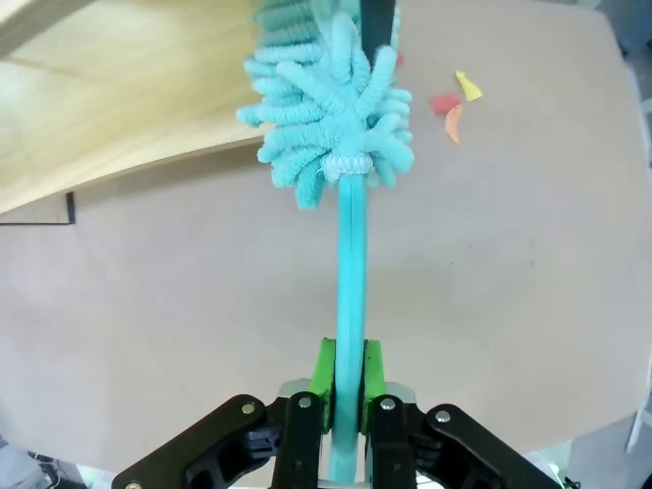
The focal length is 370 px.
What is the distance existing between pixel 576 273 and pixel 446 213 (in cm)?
18.3

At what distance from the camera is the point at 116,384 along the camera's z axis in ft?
1.422

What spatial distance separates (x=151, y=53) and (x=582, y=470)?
6.796 feet

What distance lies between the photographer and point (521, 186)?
14.53 inches

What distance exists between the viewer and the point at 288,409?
0.370 feet

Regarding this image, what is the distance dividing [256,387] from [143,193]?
272 mm

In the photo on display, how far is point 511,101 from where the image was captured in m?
0.362

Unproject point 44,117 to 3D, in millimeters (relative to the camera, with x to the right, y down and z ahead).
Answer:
(-250, -121, 245)

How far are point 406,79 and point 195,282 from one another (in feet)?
1.096

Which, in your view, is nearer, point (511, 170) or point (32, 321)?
point (511, 170)

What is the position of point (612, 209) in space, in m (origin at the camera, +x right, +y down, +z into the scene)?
(0.360, -0.054, 0.358)

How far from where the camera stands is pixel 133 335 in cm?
42.4

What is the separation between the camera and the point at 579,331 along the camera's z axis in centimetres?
37.3

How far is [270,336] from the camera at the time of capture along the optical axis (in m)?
0.407

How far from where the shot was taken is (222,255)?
0.405 m

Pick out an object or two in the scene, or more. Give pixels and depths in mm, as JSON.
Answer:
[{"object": "duster", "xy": [326, 112], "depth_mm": 135}]

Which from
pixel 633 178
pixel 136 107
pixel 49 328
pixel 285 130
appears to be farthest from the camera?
pixel 49 328

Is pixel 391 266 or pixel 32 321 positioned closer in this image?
pixel 391 266
